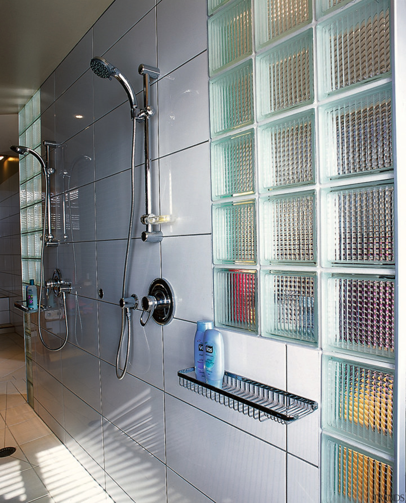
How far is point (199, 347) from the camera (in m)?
1.228
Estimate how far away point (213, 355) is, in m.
1.167
